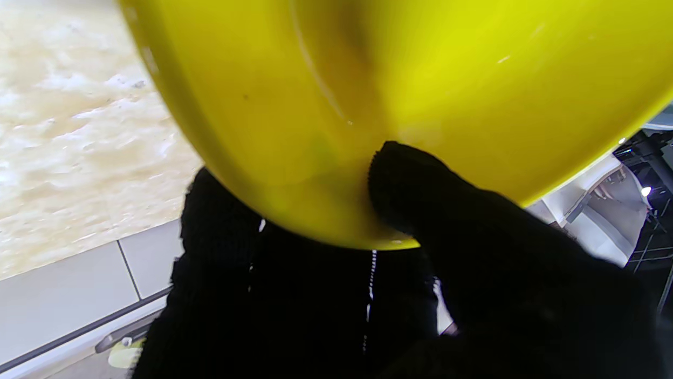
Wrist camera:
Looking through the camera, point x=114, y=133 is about 20.4 cm away.
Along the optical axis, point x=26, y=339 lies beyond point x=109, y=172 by 7.5 cm.
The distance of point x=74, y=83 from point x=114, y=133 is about 5.9 cm.
